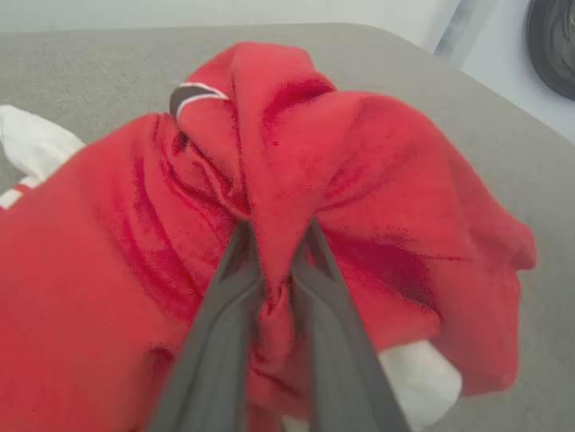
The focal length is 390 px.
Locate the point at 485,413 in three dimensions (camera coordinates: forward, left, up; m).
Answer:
(0.190, -0.095, -0.096)

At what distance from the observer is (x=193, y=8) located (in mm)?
549

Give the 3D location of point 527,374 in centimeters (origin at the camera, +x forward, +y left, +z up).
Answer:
(21.2, -13.0, -8.7)

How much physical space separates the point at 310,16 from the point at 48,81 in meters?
0.55

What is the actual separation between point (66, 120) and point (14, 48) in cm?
11.0

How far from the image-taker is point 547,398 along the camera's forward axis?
8.20 inches

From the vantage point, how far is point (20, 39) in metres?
0.29

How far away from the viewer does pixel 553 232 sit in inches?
12.10

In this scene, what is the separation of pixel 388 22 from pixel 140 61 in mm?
676

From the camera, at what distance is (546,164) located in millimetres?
383

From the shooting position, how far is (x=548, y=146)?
0.42 m

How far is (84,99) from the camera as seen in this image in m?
0.25

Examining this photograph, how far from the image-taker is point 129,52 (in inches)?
12.35

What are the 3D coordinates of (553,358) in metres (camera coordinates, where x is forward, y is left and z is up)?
(0.227, -0.156, -0.083)

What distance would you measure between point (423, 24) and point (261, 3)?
474mm

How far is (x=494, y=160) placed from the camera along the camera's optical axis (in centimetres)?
35.9
